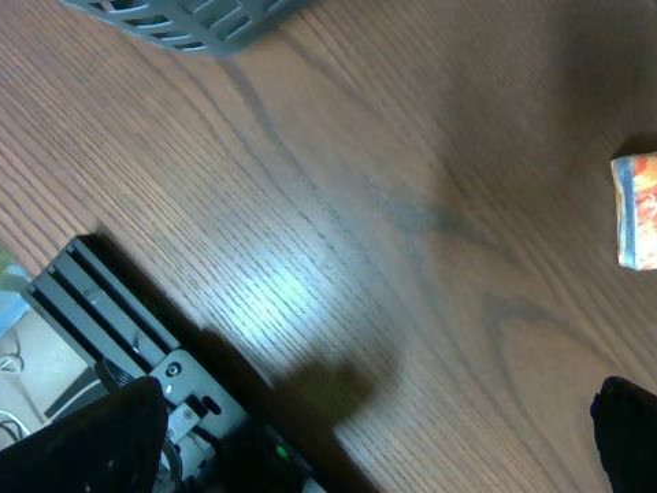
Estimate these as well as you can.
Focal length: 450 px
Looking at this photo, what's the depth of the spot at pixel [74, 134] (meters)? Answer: 0.339m.
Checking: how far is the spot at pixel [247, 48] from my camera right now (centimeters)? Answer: 31.6cm.
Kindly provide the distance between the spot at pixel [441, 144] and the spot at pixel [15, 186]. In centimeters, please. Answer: 31.1cm.
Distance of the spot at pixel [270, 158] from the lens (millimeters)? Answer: 319mm.
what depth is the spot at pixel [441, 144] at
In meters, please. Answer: 0.300m.
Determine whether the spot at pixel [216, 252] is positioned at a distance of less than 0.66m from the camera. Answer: Yes.
